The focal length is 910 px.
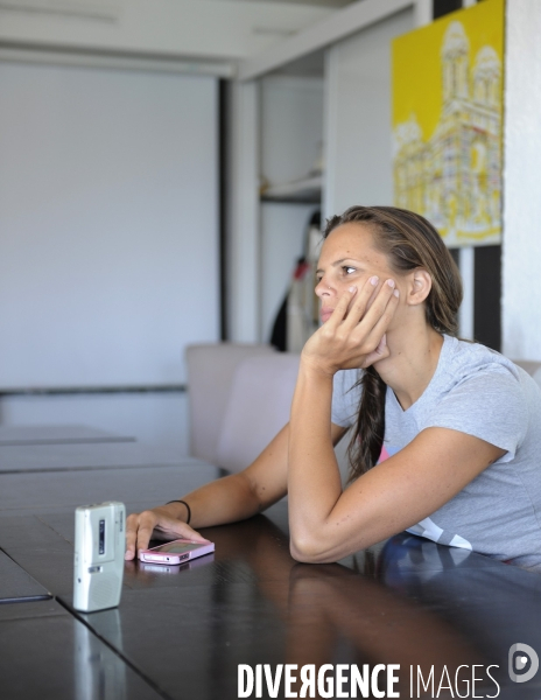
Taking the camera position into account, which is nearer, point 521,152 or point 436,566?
point 436,566

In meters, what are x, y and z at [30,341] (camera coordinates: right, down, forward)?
(-1.18, -0.04, 4.48)

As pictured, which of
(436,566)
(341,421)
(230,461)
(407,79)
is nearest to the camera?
(436,566)

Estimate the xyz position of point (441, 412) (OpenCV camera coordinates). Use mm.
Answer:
(248, 91, 1321)

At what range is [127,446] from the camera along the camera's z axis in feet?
8.38

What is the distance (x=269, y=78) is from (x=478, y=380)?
3707mm

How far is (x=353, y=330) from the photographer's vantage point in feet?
4.63

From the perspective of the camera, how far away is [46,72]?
4426mm

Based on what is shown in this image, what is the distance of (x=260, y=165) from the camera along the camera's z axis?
15.8 ft

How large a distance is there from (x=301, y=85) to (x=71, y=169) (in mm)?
1303

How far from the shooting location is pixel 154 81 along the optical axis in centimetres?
462

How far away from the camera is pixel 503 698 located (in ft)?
2.68

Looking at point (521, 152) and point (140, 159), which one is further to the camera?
point (140, 159)

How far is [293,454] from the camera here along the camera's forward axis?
137 centimetres

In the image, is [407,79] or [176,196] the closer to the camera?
[407,79]

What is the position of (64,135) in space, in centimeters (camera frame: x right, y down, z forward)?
(-101, -105, 446)

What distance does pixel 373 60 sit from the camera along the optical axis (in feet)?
11.9

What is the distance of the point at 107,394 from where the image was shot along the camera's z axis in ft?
15.3

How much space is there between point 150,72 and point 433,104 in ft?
6.68

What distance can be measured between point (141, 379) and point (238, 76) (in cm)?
164

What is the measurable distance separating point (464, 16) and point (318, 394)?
1.91m

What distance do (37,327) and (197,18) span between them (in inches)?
66.9

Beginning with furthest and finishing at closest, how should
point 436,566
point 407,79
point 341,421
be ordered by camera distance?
1. point 407,79
2. point 341,421
3. point 436,566
